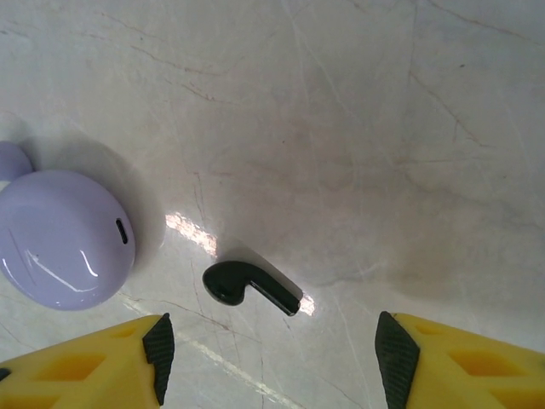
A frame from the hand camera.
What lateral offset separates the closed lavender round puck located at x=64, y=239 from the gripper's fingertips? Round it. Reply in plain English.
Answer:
The side offset from the fingertips to the closed lavender round puck located at x=64, y=239 works out to 7 centimeters left.
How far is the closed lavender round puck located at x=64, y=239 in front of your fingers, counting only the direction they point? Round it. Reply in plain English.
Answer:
In the pointing direction, the distance still to close between the jaws and the closed lavender round puck located at x=64, y=239 is 2 centimeters.
